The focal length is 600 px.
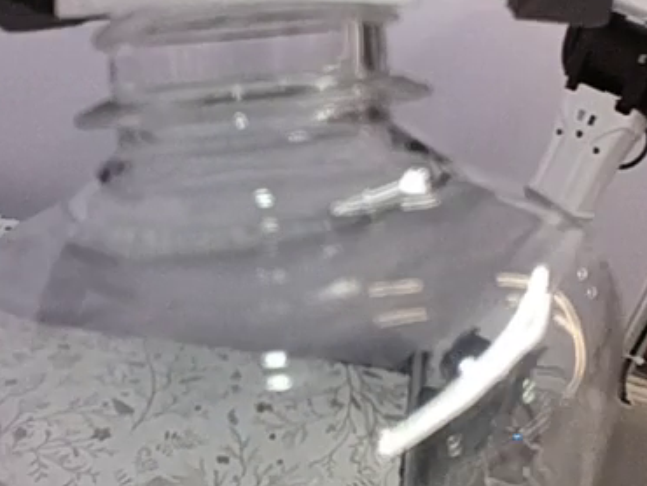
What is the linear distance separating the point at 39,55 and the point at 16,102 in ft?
0.245

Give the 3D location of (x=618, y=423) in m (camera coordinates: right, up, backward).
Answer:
(0.351, -0.212, -0.628)

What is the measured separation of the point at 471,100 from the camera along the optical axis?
0.638 m

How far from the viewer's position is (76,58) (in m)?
0.671

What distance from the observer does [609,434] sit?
1.978ft

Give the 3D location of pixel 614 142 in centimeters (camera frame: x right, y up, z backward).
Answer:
(21.2, 7.4, -39.7)

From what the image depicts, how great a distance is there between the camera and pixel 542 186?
439mm

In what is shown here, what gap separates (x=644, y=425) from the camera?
25.10 inches

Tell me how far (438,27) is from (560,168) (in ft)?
0.857

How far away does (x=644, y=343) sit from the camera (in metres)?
0.699

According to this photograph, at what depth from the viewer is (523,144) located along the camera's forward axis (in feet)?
2.132

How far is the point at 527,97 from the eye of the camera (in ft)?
2.062

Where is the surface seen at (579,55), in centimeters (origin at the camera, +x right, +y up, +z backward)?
(19.4, 14.2, -40.8)

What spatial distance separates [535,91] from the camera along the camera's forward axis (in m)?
0.626

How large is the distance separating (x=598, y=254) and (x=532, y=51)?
0.255m
